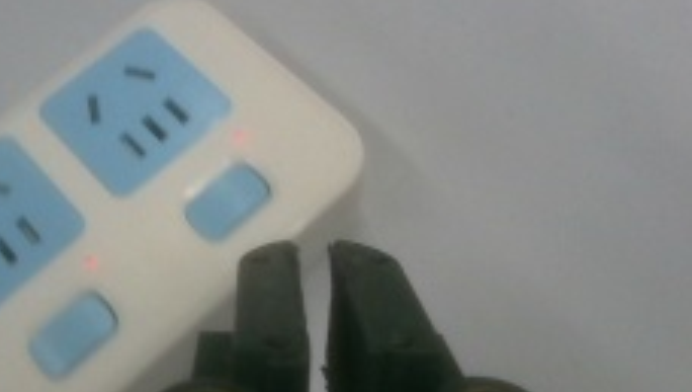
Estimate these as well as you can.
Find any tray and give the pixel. I can't see the tray here.
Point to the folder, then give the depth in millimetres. I can't find the folder in this picture.
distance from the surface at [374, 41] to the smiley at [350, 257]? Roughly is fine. I can't see the smiley here.
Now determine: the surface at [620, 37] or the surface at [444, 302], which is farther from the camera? Probably the surface at [620, 37].
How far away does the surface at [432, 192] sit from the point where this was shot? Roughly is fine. 176 mm or so.
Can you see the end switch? yes
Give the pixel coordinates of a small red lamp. [241, 132]
